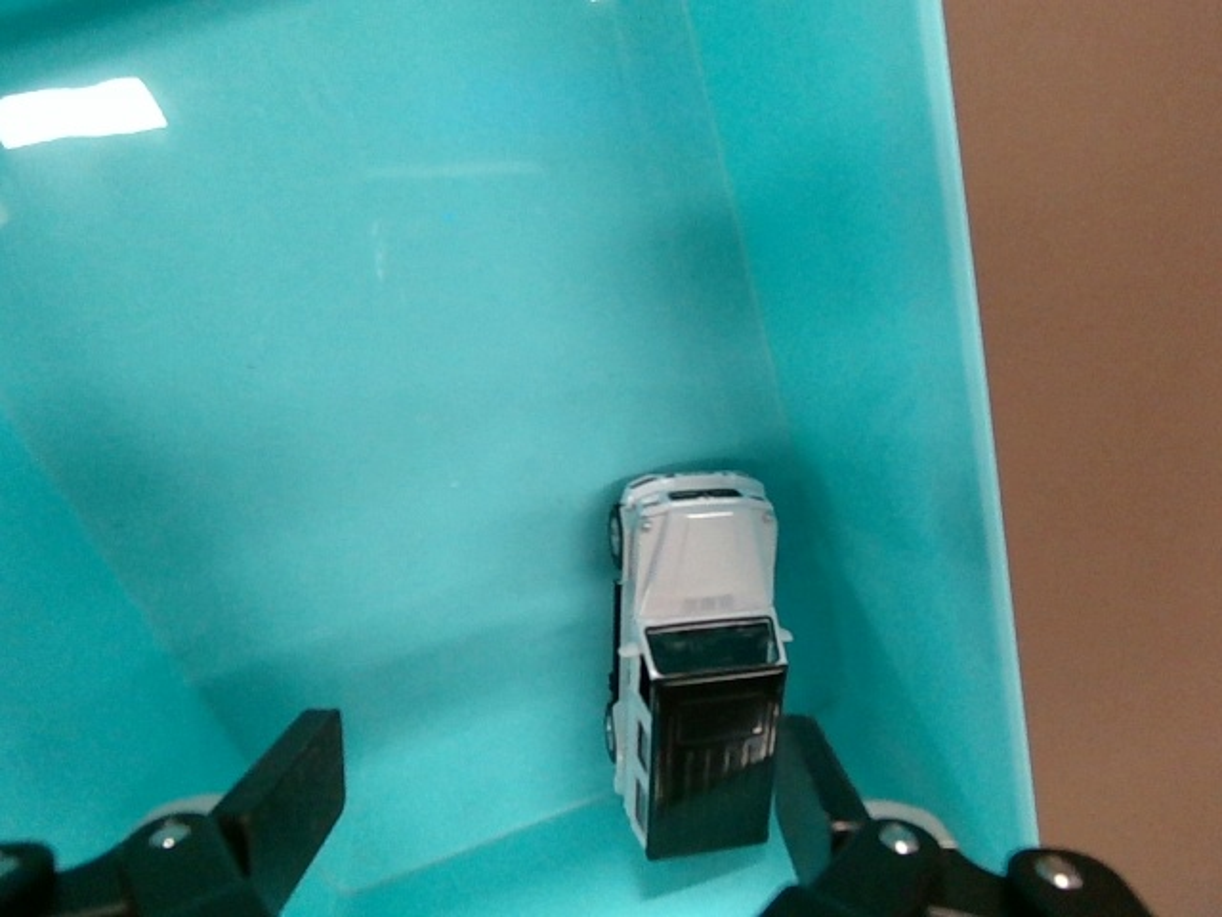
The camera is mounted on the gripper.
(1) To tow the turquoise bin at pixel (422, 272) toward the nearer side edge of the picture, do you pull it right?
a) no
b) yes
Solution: a)
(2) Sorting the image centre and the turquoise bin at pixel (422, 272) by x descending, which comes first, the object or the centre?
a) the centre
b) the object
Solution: a)
